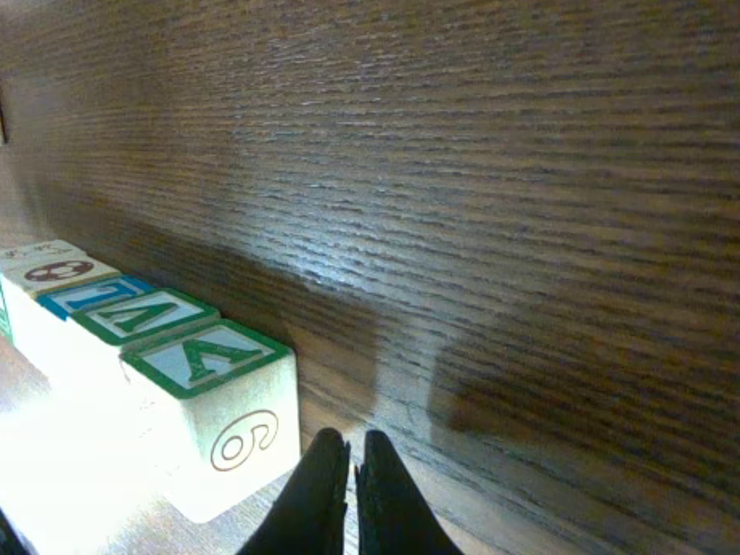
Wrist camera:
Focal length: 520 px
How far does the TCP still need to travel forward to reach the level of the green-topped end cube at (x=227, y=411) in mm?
13 millimeters.
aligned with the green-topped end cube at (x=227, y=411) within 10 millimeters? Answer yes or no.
No.
